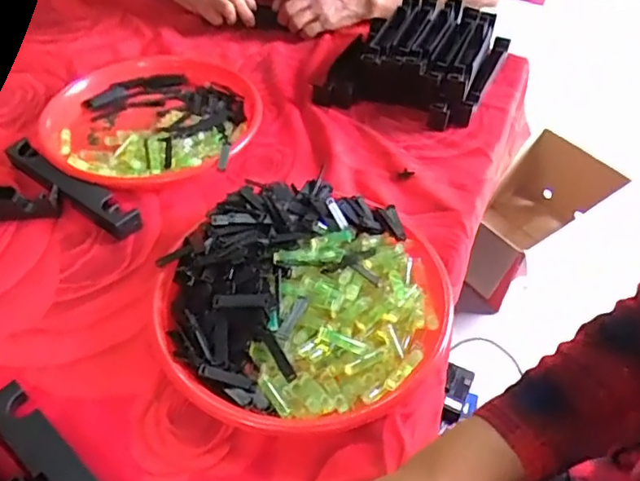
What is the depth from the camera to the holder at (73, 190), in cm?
59.6
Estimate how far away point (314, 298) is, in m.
0.456
